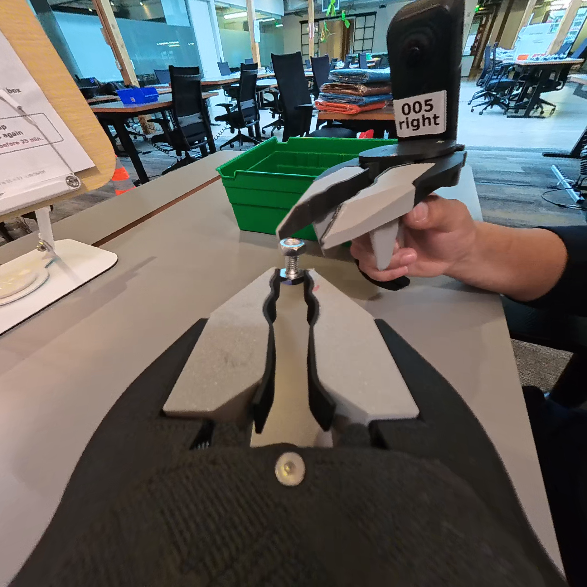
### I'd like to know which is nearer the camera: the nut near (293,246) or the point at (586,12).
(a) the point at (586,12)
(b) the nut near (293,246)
(b)

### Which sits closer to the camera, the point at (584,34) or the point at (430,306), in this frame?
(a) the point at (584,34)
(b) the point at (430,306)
(b)

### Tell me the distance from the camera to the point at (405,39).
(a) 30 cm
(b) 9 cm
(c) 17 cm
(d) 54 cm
(c)

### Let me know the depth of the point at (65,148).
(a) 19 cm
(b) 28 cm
(b)

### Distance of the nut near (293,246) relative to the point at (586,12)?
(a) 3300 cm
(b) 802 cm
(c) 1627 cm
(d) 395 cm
(b)

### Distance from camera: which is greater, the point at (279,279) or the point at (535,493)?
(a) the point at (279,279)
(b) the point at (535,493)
(b)

